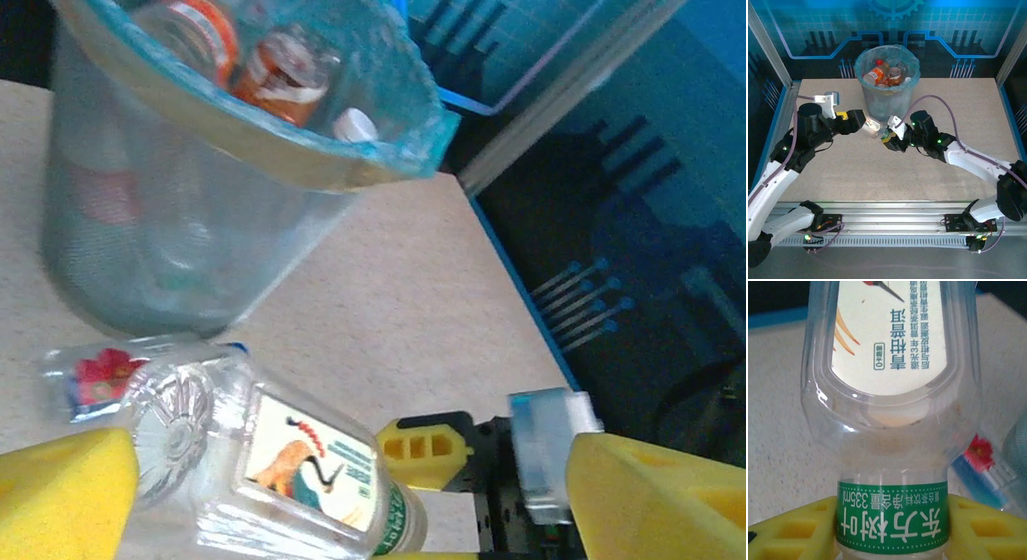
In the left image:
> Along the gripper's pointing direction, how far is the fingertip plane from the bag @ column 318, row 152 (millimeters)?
about 180 mm
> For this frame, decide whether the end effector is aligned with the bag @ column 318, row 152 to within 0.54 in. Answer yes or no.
no
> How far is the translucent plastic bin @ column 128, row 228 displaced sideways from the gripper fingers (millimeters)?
144 mm left
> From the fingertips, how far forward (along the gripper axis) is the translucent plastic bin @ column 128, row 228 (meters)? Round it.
about 0.23 m
